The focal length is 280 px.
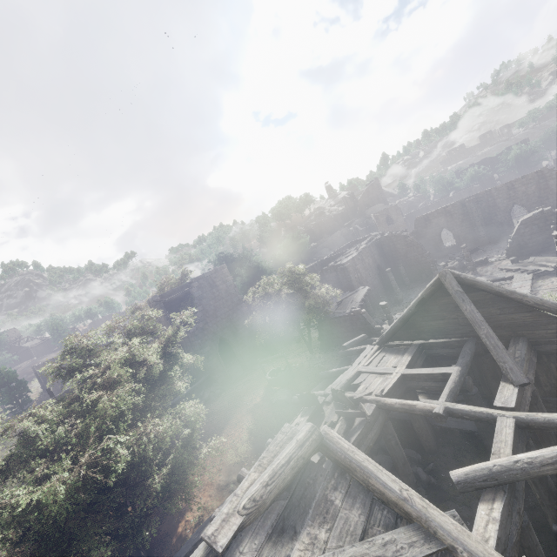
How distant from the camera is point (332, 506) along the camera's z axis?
4.54 m

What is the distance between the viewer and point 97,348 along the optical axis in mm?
13617

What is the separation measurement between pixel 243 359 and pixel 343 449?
71.2ft

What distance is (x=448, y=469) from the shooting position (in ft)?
36.6

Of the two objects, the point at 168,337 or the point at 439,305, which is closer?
the point at 439,305

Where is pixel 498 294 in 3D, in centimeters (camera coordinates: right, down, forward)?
(829, 61, 1050)

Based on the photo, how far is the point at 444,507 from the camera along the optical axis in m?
9.90

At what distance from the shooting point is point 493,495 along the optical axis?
5949 mm

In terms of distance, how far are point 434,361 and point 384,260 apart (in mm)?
26129

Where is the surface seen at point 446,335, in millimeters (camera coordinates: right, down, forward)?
(7538, 2565, 12531)

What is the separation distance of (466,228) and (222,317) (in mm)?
35802

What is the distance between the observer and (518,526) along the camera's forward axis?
573cm

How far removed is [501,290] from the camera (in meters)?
10.4

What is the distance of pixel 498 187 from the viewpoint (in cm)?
3528

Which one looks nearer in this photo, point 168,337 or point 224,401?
point 168,337

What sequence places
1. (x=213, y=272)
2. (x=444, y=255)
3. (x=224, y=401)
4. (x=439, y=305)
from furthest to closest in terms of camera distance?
(x=444, y=255) > (x=213, y=272) > (x=224, y=401) > (x=439, y=305)

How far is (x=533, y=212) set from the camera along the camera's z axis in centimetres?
2700

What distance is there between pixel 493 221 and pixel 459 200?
4973 millimetres

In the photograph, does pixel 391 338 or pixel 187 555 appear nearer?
pixel 187 555

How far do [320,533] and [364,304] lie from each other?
70.7 feet

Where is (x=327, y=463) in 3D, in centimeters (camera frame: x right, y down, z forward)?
(152, 571, 859)

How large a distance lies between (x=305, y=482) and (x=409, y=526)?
5.46 feet

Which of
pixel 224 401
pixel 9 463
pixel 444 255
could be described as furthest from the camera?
pixel 444 255
